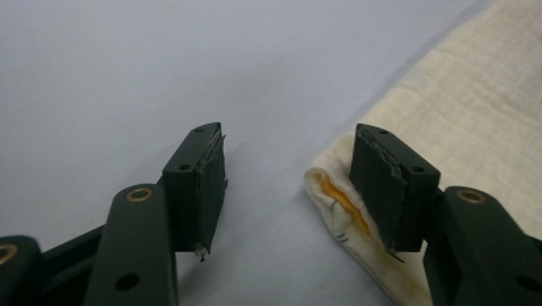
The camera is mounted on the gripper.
the camera and the spot at pixel (509,55) less than 0.4 meters apart? Reply YES or NO.
Answer: YES
What's the camera's distance to the spot at pixel (137,83)? Answer in metres.
Answer: About 0.129 meters
Would the spot at pixel (163,109) be more than 0.08 meters from the camera in this shot? Reply YES or NO.
Answer: YES
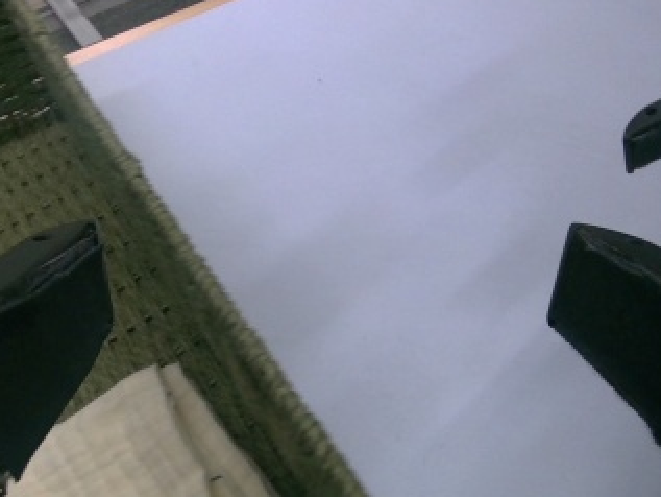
the camera and the spot at pixel (584,282) less than 0.037 meters apart? Reply YES or NO.
Answer: NO
What's the camera's distance to the spot at pixel (566,285)? Answer in metres.
Answer: About 0.087 meters
Would the spot at pixel (368,370) be more than 0.44 meters from the camera in this shot? Reply YES or NO.
Answer: NO
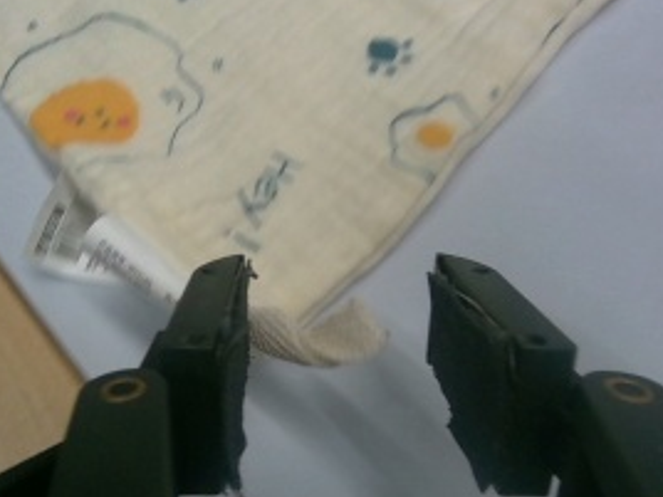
the camera and the spot at pixel (434,453) less than 0.2 meters apart? Reply YES or NO.
Answer: YES
What's the camera's distance to the spot at pixel (552,471)? Answer in metres.
Answer: About 0.074 meters
Would the spot at pixel (458,280) be more than 0.2 meters from the camera in this shot? Reply YES or NO.
Answer: NO
